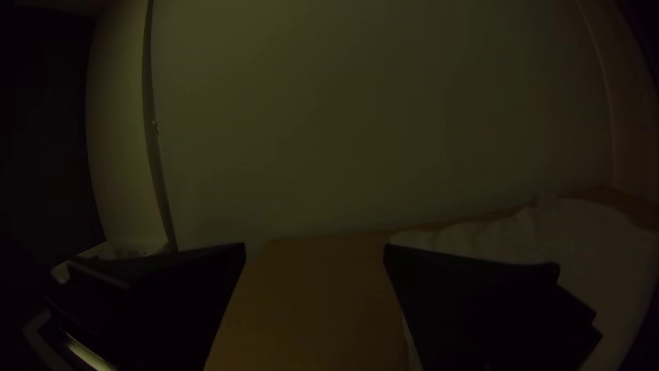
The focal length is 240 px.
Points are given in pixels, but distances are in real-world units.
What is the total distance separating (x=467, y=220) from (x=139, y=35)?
44.64 inches

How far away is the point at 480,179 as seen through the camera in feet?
1.692

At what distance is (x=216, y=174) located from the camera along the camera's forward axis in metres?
0.616

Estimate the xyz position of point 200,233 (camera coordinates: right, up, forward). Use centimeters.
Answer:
(-35.6, -14.3, 67.4)

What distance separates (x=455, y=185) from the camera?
531mm

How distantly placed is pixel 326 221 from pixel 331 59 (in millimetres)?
401

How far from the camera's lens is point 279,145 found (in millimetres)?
571

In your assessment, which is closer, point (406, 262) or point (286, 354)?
point (406, 262)

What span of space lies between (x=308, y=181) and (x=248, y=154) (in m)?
0.168

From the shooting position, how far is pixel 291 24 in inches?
19.31

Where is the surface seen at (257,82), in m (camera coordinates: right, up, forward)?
(-0.142, 0.263, 0.540)

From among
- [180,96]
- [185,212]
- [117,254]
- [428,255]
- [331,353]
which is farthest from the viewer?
[117,254]

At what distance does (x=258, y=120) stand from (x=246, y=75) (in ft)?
0.410

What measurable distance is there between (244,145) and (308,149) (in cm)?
16.8

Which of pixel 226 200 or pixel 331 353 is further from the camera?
pixel 226 200

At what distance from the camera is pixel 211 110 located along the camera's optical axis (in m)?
0.574

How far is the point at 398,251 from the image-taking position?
0.089 m

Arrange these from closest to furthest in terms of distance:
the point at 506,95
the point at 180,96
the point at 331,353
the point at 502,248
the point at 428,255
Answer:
the point at 428,255 → the point at 331,353 → the point at 502,248 → the point at 506,95 → the point at 180,96

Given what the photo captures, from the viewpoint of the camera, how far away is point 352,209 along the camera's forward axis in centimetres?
58.3

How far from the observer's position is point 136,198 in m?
0.688

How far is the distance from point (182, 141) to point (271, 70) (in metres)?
0.331

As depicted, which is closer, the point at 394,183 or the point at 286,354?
the point at 286,354

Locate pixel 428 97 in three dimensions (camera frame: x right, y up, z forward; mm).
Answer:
(271, 217, 494)
